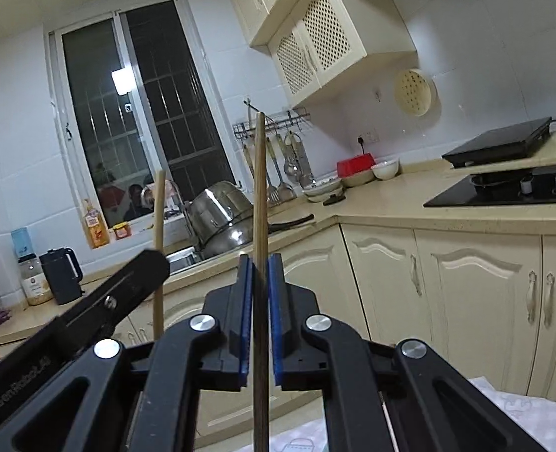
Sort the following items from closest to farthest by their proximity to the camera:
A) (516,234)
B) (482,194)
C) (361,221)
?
(516,234) → (482,194) → (361,221)

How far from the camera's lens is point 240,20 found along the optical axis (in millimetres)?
1539

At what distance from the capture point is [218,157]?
1692 mm

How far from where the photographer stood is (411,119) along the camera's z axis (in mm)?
1328

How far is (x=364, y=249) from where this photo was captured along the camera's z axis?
3.634ft

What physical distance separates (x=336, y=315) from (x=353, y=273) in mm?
189

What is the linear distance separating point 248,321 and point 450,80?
52.59 inches

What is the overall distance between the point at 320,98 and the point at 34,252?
1.76 metres

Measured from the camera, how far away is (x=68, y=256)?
107.7 cm

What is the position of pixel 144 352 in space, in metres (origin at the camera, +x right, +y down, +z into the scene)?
(-0.036, 0.037, 0.075)

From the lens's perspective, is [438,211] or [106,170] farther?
[106,170]

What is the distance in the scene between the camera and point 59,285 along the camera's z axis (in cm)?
104.9

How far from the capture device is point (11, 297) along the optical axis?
105.8 centimetres

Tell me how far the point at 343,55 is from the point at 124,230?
136.7 cm

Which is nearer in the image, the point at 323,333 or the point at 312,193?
the point at 323,333

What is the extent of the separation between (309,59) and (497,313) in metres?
1.33

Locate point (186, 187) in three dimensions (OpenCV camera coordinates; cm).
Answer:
(-50.5, -20.5, 163.8)

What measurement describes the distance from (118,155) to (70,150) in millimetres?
293

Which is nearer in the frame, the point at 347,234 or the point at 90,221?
the point at 347,234

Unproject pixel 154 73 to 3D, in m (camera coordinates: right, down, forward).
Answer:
(-0.711, -0.864, 1.508)

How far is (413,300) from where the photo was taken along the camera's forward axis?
0.94m

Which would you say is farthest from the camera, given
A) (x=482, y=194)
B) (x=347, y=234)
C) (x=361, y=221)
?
(x=347, y=234)

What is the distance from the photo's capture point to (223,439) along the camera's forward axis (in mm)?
1102
